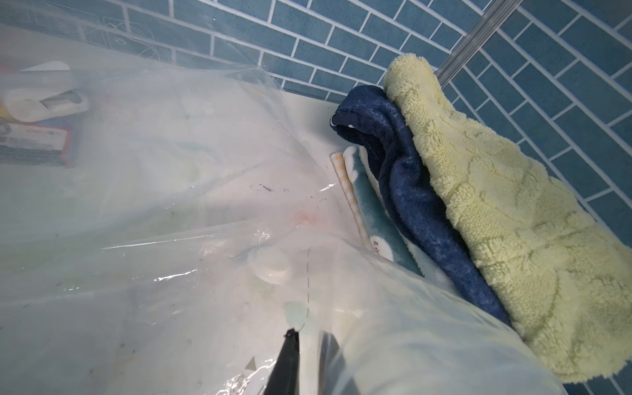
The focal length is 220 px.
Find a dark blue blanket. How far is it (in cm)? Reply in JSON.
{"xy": [403, 171], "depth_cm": 27.3}
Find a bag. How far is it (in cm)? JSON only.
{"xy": [171, 205], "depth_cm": 26.2}
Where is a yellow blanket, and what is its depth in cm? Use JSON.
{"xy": [513, 222], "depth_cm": 21.5}
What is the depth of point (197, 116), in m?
0.339
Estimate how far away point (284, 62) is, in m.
0.456
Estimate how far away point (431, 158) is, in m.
0.239
